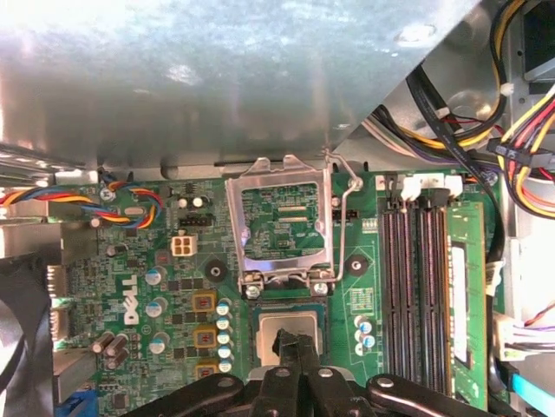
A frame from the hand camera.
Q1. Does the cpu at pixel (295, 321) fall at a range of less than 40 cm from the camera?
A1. Yes.

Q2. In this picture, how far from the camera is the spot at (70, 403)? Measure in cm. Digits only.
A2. 17.2

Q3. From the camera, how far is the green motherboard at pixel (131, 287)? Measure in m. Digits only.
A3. 0.183

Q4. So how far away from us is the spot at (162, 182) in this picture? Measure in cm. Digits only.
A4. 18.3

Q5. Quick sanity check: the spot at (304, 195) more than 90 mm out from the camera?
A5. Yes.

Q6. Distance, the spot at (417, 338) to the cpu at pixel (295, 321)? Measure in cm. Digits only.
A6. 6.7

